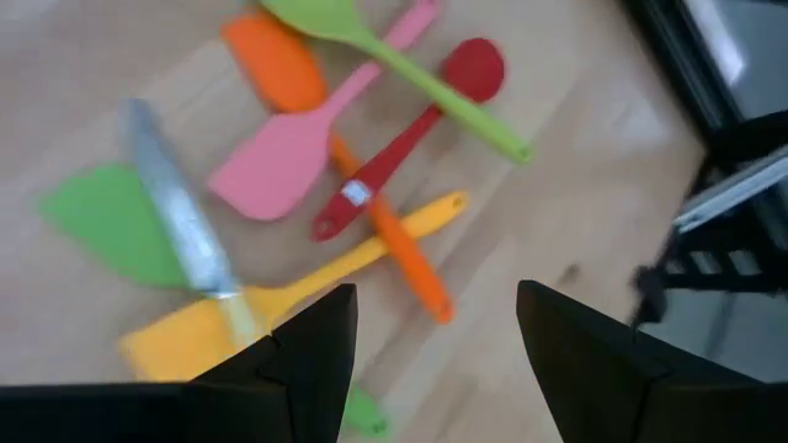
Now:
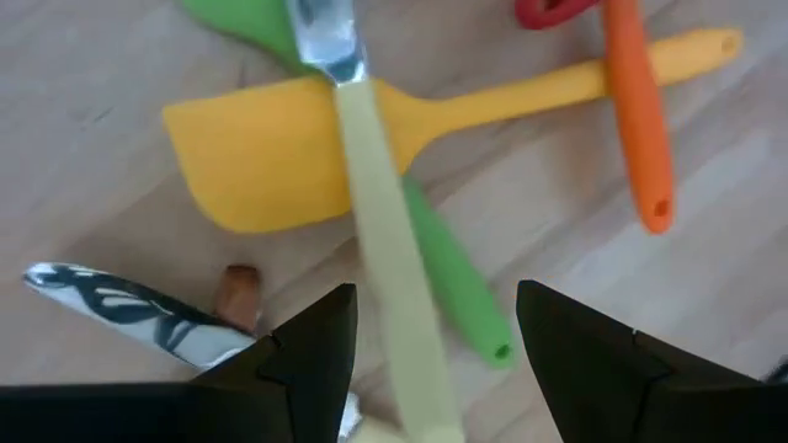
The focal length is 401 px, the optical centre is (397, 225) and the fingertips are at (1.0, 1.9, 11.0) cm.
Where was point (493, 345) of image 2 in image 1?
[368, 424]
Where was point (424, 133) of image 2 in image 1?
[280, 308]
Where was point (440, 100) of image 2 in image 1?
[288, 285]
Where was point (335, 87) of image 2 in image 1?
[220, 301]
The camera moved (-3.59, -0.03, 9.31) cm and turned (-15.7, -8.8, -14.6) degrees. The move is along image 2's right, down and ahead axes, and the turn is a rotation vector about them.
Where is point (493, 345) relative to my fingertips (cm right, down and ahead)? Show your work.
Match in image 1: (368, 424)
Lens distortion: small
With the camera's turn undone = (368, 424) rotated by (15.7, 8.8, 14.6) degrees = (398, 296)
Shift in x = 398 - 493 = -95 px
Pixels from centre = 398 - 397 = 1 px
Depth = (focal length × move right - pixels from centre × move ahead) / shift = (401 × (-3.59) - 1 × 9.31) / (-95) = (-1439.59 - 9.31) / (-95) = -1448.9 / (-95) = 15.3 cm
Right of the camera = (x - centre x) × depth / focal length = (493 - 397) × 15.3 / 401 = 3.7 cm
Down from the camera = (y - centre y) × depth / focal length = (345 - 225) × 15.3 / 401 = 4.6 cm
From the fingertips = (right, down, depth) - fingertips = (3.7, 4.6, 15.3) - (1.0, 1.9, 11.0) = (2.7, 2.7, 4.3) cm
If I closed now, would that point be between the fingertips? no
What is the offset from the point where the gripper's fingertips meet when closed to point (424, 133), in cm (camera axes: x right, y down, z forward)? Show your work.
Match in image 1: (280, 308)
Lens distortion: small
With the camera's turn undone = (280, 308) rotated by (15.7, 8.8, 14.6) degrees = (342, 174)
Shift in x = 342 - 424 = -82 px
Pixels from centre = 342 - 397 = -55 px
Depth = (focal length × move right - pixels from centre × move ahead) / shift = (401 × (-3.59) - (-55) × 9.31) / (-82) = (-1439.59 - (-512.05)) / (-82) = -927.54 / (-82) = 11.3 cm
Right of the camera = (x - centre x) × depth / focal length = (424 - 397) × 11.3 / 401 = 0.8 cm
Down from the camera = (y - centre y) × depth / focal length = (133 - 225) × 11.3 / 401 = -2.6 cm
From the fingertips = (right, down, depth) - fingertips = (0.8, -2.6, 11.3) - (1.0, 1.9, 11.0) = (-0.2, -4.5, 0.3) cm
If I closed now, would that point be between the fingertips? no
